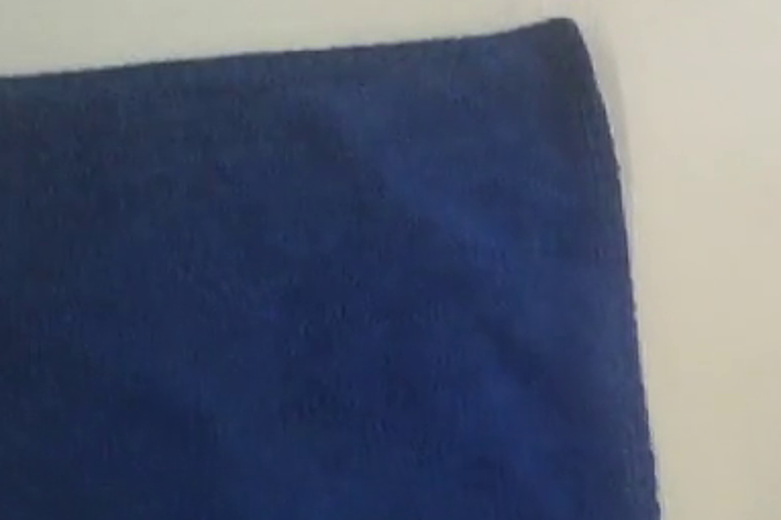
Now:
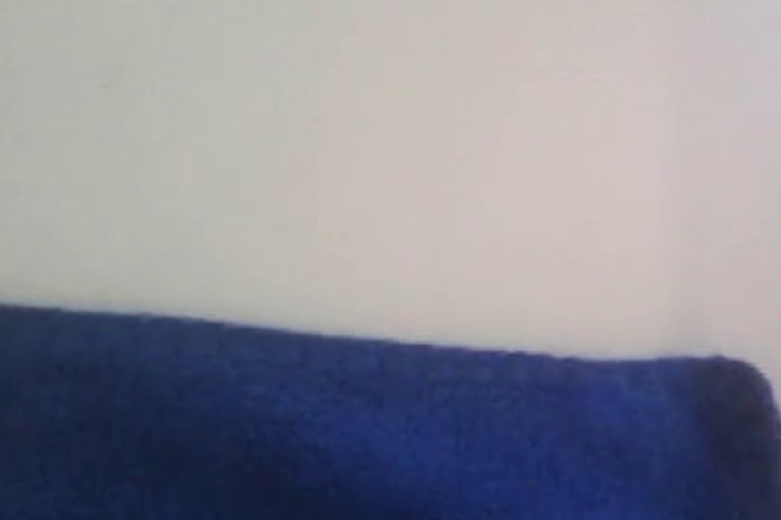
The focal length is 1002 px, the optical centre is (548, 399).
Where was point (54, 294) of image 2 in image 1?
[181, 43]
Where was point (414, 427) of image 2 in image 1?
[375, 81]
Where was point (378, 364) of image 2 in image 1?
[353, 55]
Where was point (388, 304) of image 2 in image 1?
[356, 33]
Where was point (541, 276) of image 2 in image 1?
[439, 11]
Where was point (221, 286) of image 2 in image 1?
[266, 31]
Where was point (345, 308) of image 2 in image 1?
[333, 37]
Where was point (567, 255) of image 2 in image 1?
out of view
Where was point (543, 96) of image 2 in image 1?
out of view
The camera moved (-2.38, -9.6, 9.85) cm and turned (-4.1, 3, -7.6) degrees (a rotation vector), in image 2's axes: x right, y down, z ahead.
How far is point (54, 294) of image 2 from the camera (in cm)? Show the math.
In image 1: (181, 43)
Lens distortion: small
With the camera's turn undone = (181, 43) rotated by (4.1, -3, 7.6) degrees = (166, -100)
Disparity in y = -100 - 294 = -394 px
Pixels from centre = -100 - 399 = -499 px
Depth = (focal length × move down - pixels from centre × move ahead) / disparity = (1002 × (-9.6) - (-499) × 9.85) / (-394) = (-9619.2 - (-4915.15)) / (-394) = -4704.05 / (-394) = 11.9 cm
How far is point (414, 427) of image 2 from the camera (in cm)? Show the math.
In image 1: (375, 81)
Lens distortion: small
With the camera's turn undone = (375, 81) rotated by (4.1, -3, 7.6) degrees = (365, -28)
Disparity in y = -28 - 427 = -455 px
Pixels from centre = -28 - 399 = -427 px
Depth = (focal length × move down - pixels from centre × move ahead) / disparity = (1002 × (-9.6) - (-427) × 9.85) / (-455) = (-9619.2 - (-4205.95)) / (-455) = -5413.25 / (-455) = 11.9 cm
